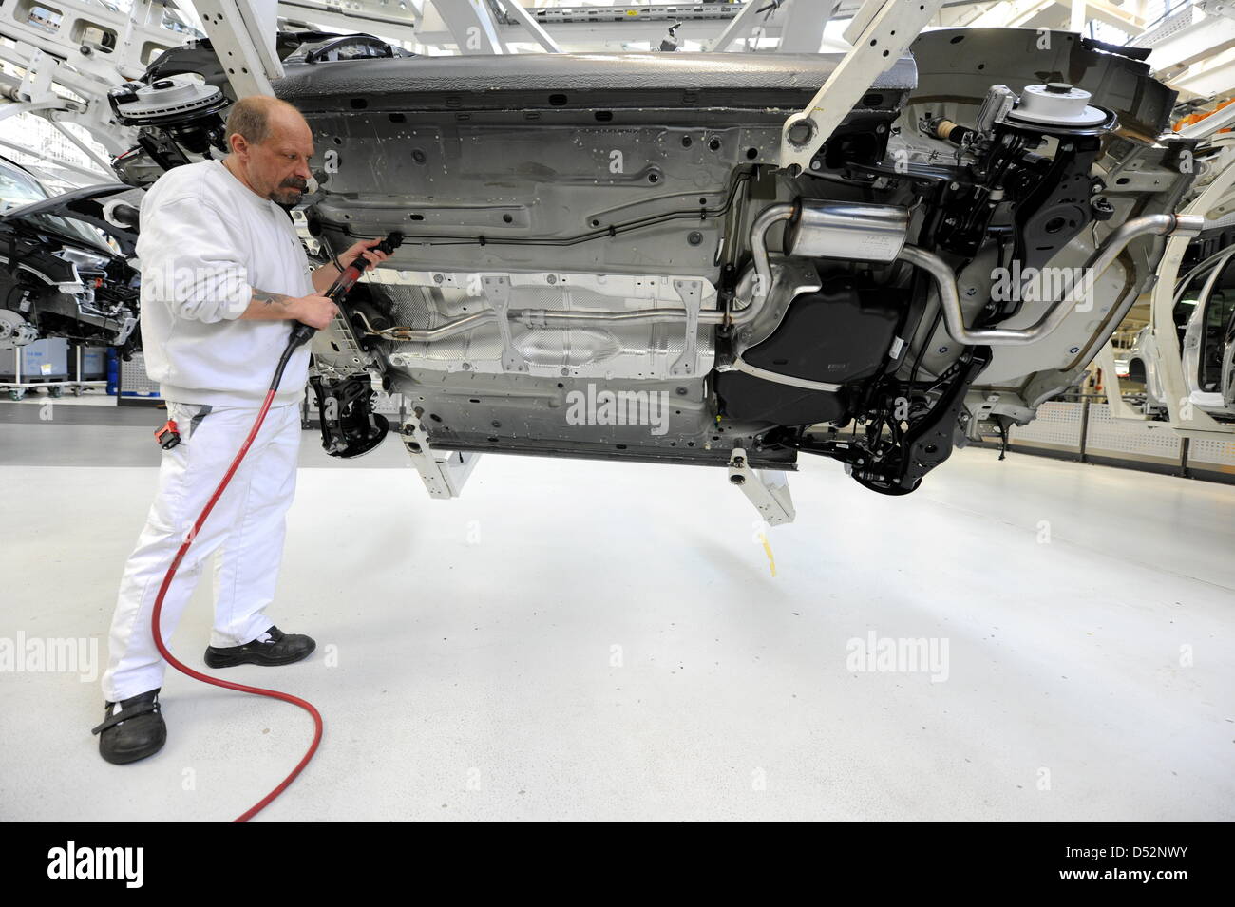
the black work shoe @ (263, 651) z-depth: 2164 mm.
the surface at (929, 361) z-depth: 2363 mm.
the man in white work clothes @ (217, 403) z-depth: 1821 mm.
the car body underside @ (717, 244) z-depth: 1994 mm.
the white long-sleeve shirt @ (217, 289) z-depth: 1691 mm.
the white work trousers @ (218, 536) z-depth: 1899 mm.
